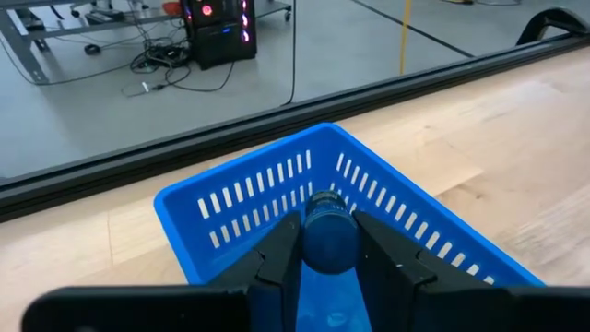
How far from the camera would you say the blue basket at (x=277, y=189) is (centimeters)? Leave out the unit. 18.7
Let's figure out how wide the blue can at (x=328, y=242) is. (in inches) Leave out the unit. 0.7
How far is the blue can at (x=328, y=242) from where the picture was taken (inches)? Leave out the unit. 3.4
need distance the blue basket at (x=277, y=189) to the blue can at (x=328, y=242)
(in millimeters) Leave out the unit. 102
